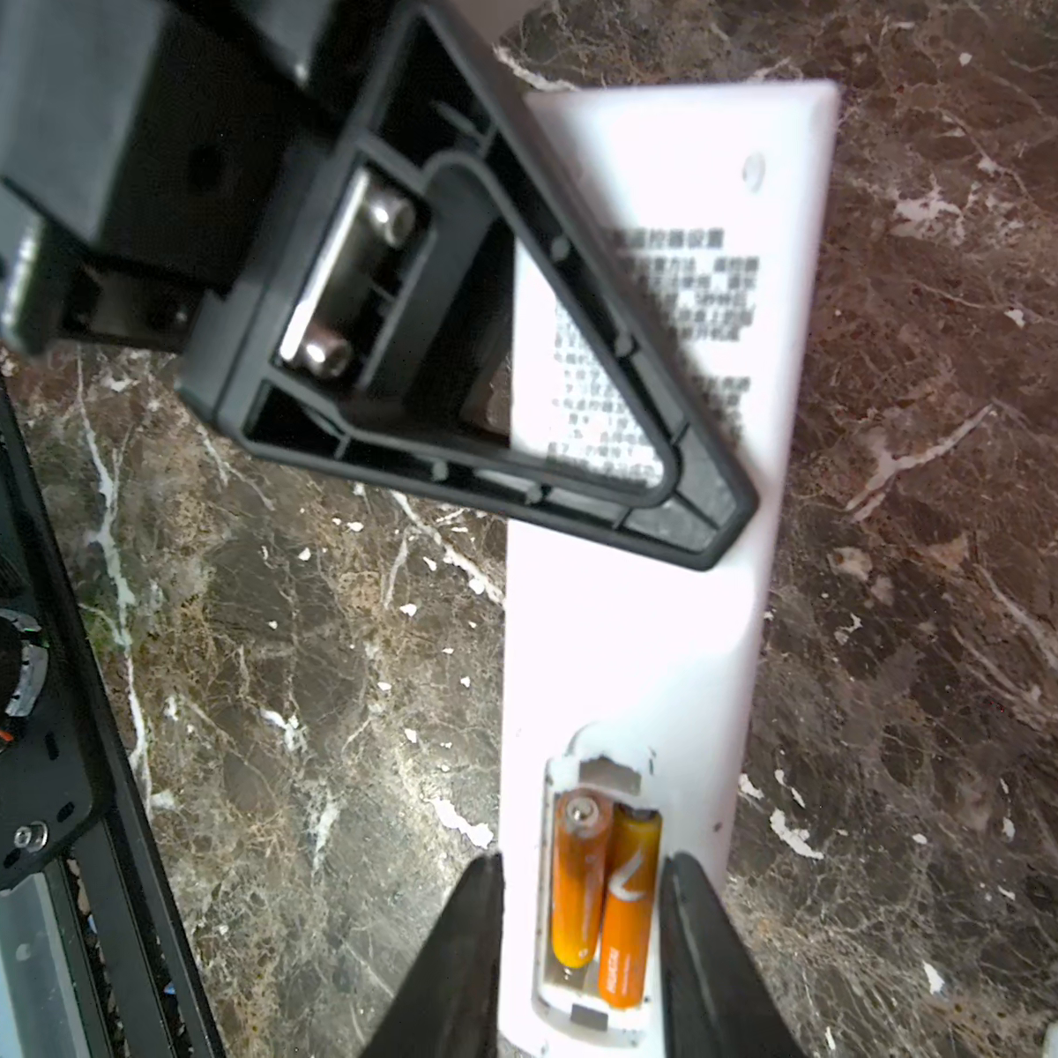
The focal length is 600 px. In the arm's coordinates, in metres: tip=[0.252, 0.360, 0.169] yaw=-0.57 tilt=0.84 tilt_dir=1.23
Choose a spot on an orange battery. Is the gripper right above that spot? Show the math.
Orange battery: pixel (632, 865)
Spot straight below the gripper: (596, 869)
Error right in the image ~ 0.007 m
Error up in the image ~ 0.001 m
Image right, in the arm's axes = (cos(yaw), sin(yaw)) = (cos(-0.57), sin(-0.57)) = (0.842, -0.540)
Image up, in the arm's axes = (-sin(yaw), cos(yaw)) = (0.540, 0.842)
Move = error right * image right + error up * image up = 0.007 * (0.842, -0.540) + 0.001 * (0.540, 0.842) = (0.006, -0.003) m
Goal = tip + move = (0.252, 0.360) + (0.006, -0.003) = (0.258, 0.357) m
Distance to move = sqrt(0.006**2 + (-0.003)**2) = 0.007 m
Lined up (within 0.02 m)? 0.007 < 0.02, so yes
